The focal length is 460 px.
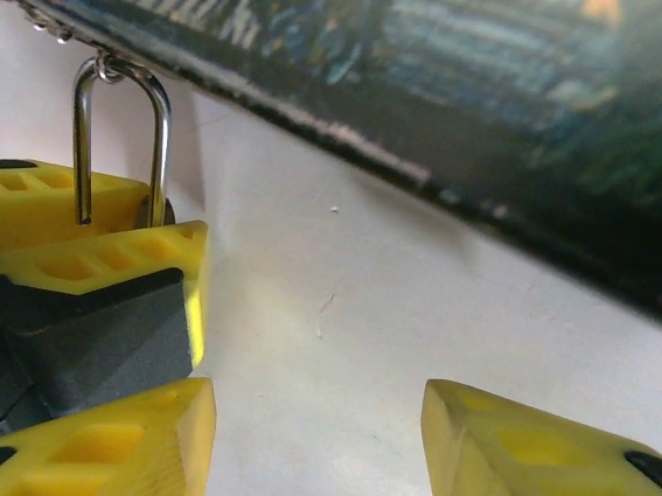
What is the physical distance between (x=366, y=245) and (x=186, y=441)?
71 millimetres

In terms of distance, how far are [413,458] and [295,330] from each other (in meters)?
0.047

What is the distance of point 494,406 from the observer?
0.262 ft

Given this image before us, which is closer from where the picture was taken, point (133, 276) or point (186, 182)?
point (133, 276)

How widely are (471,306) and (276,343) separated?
59 mm

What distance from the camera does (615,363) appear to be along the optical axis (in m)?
0.099

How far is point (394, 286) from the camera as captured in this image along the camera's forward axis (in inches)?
4.86

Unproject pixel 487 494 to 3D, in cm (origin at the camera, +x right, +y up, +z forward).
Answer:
(2.1, -3.3, 6.3)

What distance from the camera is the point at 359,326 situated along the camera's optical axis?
0.127 m

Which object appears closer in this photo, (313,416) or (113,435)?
(113,435)

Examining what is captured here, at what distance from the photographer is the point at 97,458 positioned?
7.3 centimetres

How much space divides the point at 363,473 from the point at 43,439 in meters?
0.083

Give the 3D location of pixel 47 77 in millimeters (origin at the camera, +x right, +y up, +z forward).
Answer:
(-140, 84, 217)

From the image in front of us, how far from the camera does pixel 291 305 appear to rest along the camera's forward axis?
138 millimetres

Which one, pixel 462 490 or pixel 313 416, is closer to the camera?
pixel 462 490

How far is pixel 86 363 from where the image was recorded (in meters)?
0.089

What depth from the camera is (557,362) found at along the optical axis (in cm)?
10.4
